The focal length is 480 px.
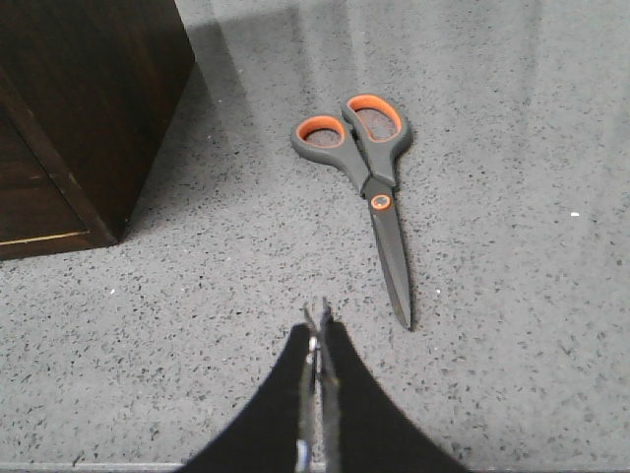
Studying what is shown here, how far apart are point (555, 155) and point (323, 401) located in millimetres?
255

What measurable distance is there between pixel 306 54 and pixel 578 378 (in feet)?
1.177

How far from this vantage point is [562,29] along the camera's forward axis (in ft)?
1.317

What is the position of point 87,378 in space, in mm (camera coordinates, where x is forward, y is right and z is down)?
(235, -112, 74)

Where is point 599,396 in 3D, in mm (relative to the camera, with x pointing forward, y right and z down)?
(188, 109, 66)

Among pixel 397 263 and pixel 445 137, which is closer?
pixel 397 263

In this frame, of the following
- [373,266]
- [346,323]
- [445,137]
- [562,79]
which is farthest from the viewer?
[562,79]

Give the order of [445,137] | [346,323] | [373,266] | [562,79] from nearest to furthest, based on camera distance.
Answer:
[346,323] < [373,266] < [445,137] < [562,79]

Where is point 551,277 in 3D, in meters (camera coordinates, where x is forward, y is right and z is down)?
(0.231, 0.111, 0.024)

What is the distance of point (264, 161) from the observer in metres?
0.340

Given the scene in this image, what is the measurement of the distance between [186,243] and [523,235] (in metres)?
0.190

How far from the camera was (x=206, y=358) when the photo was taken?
23.1 cm

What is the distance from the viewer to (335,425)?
74mm

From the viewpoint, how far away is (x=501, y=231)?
25.6 cm

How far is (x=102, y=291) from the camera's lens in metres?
0.274

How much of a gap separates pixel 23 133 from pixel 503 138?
0.897ft

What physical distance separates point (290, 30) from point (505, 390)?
42.1 centimetres

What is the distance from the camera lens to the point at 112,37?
308mm

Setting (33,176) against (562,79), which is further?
(562,79)

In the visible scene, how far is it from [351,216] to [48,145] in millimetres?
163

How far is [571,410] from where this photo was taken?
7.33 inches

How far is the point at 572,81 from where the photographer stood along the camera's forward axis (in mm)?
345

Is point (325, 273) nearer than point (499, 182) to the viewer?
Yes
